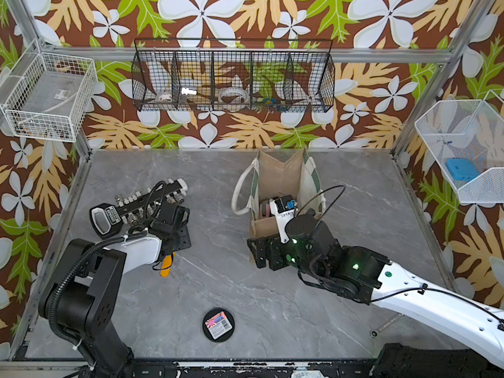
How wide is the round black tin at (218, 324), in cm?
8.2
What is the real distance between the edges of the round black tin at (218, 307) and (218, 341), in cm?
7.8
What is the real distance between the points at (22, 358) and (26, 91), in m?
0.67
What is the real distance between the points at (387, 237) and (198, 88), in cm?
74.4
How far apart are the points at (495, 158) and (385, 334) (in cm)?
51.6
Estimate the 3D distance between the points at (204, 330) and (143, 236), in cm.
31.6
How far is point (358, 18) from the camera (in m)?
0.88
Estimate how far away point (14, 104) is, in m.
0.79
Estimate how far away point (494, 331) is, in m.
0.43
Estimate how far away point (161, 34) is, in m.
0.92
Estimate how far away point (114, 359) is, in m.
0.60
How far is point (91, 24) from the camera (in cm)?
88.9
